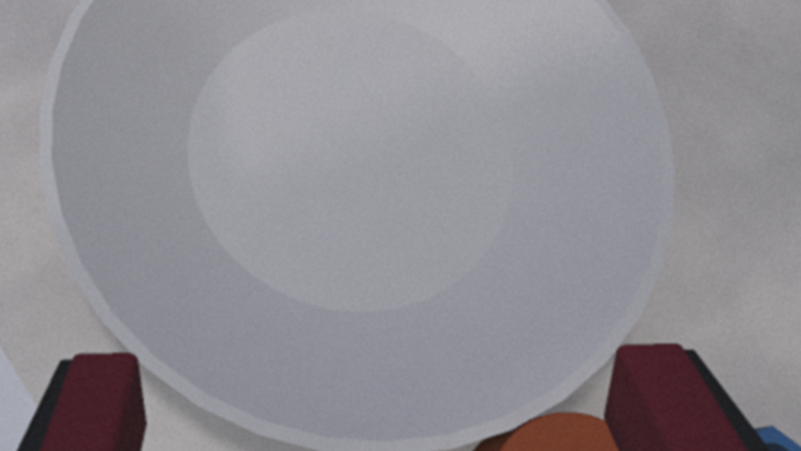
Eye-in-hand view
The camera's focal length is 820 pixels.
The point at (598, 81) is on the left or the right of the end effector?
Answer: right
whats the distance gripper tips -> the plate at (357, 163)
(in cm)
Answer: 10.7 cm
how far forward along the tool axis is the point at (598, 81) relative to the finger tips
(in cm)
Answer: 11.6 cm
